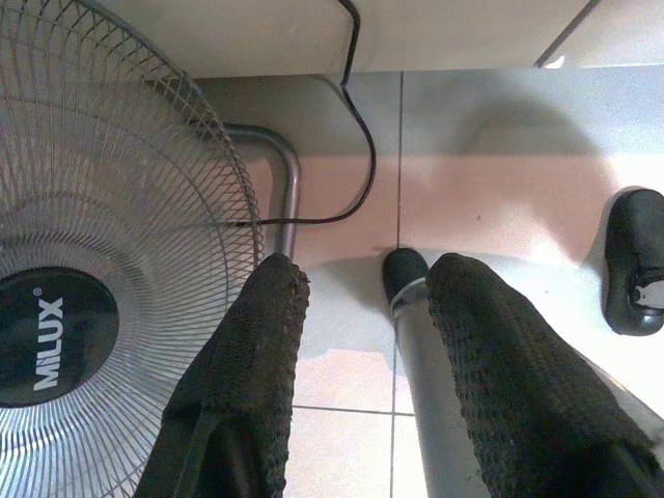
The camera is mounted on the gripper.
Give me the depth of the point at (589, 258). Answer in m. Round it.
The camera is 0.59 m from the point at (589, 258).
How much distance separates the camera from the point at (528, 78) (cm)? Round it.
59 cm, roughly.
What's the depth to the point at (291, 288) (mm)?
Its depth is about 84 mm.
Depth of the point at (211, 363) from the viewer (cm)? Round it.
Approximately 6 cm.
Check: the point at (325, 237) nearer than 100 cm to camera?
yes
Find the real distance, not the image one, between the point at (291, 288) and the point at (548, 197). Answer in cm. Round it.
Looks like 60 cm.
